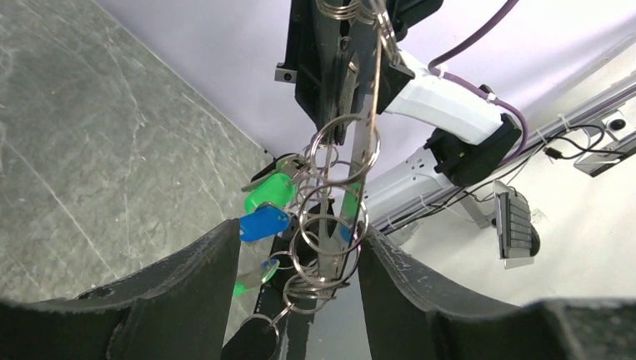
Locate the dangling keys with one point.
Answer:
[267, 207]

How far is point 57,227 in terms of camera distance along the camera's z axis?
1.399 feet

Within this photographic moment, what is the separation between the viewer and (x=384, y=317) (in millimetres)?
90

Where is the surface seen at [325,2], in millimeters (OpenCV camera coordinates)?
(5, -107, 218)

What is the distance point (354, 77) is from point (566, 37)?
2.535 feet

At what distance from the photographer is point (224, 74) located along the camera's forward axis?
819mm

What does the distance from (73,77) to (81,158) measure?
16.1cm

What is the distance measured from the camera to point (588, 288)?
146.6 cm

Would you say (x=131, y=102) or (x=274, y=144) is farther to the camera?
(x=274, y=144)

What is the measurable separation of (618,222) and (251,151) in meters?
1.279

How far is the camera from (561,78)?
0.806 m

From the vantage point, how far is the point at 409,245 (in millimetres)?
1313

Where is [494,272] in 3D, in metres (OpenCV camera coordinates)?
(0.718, 0.375, 1.461)

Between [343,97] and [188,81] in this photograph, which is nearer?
[343,97]

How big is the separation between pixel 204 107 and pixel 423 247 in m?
0.942

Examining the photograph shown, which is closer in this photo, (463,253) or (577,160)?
(577,160)

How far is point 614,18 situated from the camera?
0.728 m

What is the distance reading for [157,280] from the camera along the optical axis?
8.3 centimetres
